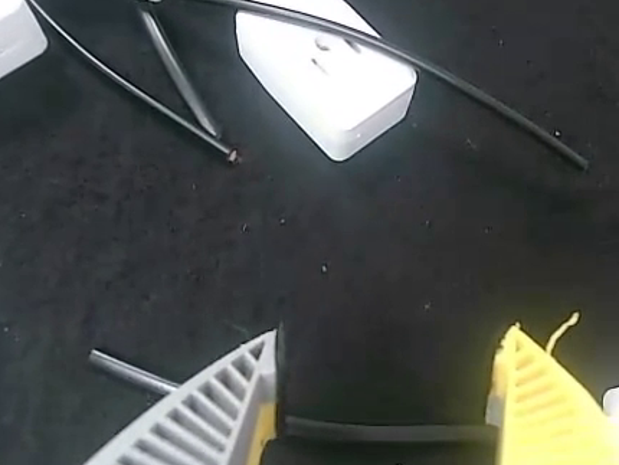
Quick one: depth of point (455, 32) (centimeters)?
Its depth is about 21.2 centimeters.

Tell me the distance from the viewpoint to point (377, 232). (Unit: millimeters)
Around 184 millimeters.

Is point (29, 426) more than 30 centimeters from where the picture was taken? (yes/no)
no

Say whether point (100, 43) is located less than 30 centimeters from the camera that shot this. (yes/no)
yes

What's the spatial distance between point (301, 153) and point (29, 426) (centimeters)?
That's roughly 9.9 centimeters.

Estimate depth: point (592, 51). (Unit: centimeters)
That's 21.6 centimeters.

